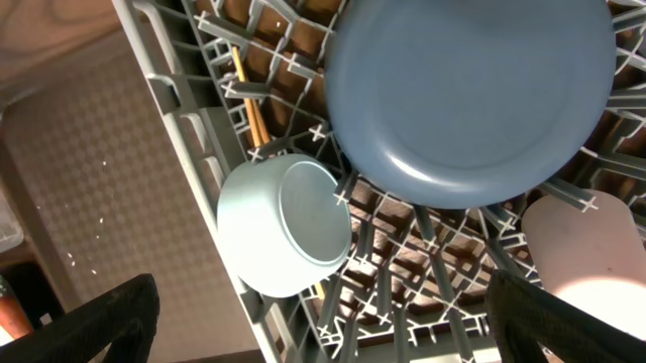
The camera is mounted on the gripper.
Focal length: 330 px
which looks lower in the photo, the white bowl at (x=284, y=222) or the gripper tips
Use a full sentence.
The gripper tips are lower in the photo.
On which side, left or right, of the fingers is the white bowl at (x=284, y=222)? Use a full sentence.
Aligning the TCP with the white bowl at (x=284, y=222) requires a shift to the left.
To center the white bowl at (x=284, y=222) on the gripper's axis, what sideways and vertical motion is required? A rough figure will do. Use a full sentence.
The alignment correction needed for the white bowl at (x=284, y=222) in the tool frame is 1 inch left and 2 inches down.
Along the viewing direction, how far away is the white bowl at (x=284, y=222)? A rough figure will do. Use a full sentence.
From the viewpoint of this photo, the white bowl at (x=284, y=222) is 9 inches away.
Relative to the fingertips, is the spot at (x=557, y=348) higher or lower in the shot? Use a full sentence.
The spot at (x=557, y=348) is lower in the shot.
